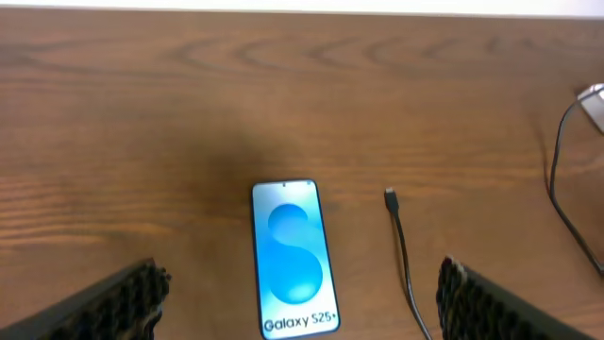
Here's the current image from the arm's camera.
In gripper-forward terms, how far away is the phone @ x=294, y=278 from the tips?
About 15.2 cm
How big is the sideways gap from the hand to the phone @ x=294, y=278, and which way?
Left 0.9 cm
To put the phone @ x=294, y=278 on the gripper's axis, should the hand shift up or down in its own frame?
Down
